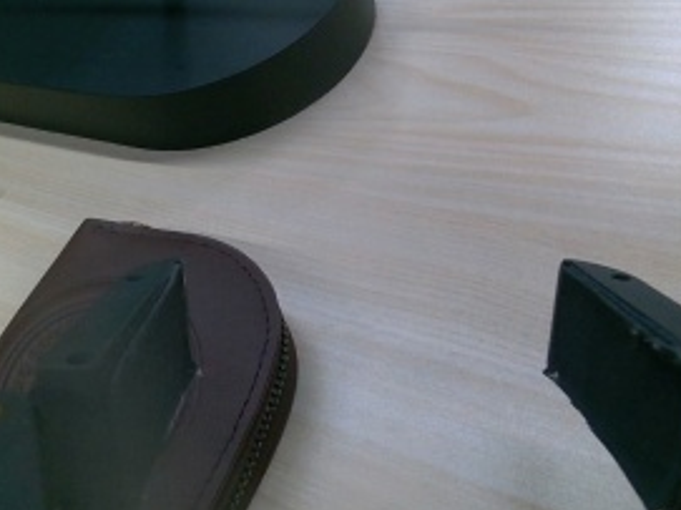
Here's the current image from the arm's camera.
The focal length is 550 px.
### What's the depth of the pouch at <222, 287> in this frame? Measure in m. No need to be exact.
Its depth is about 0.15 m.

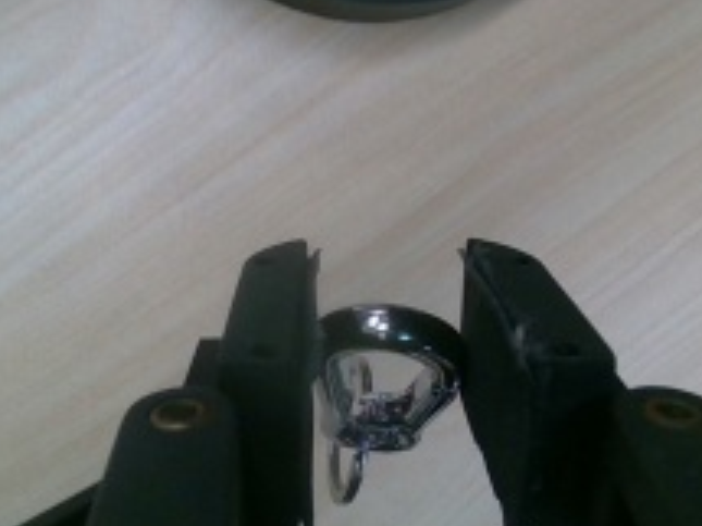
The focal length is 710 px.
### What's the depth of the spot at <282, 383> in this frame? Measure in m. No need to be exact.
Its depth is about 0.08 m.

